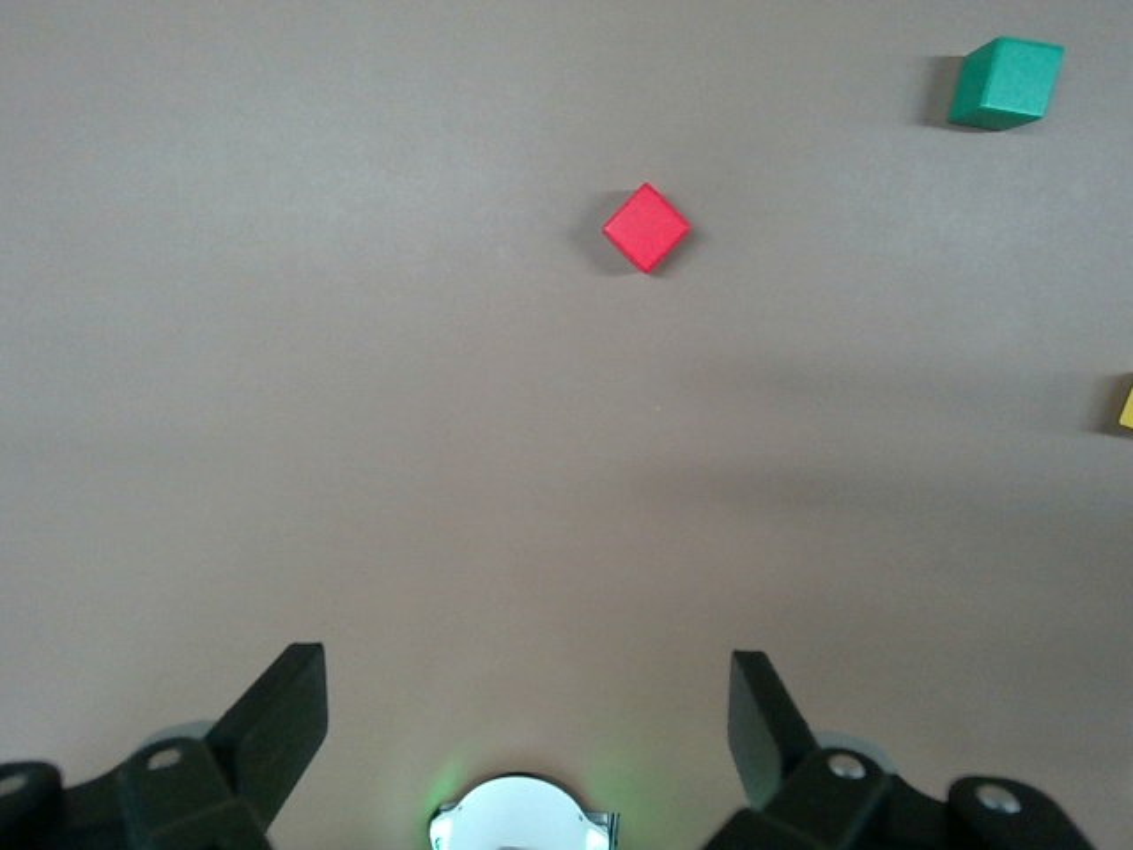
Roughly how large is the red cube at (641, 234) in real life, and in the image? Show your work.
Real size ~ 5.3 cm
Edges: (622, 254), (672, 204)
Size in the image = sqrt((672 - 622)**2 + (254 - 204)**2) = 71 px
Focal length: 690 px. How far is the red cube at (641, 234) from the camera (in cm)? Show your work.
Depth = focal length * real size / size in the image = 690 * 5.3 / 71 = 51.5 cm
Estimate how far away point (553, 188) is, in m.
0.57
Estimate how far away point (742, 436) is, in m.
0.62
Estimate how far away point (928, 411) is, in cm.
61.0
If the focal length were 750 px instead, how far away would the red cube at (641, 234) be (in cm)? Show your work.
Depth = focal length * real size / size in the image = 750 * 5.3 / 71 = 56.0 cm
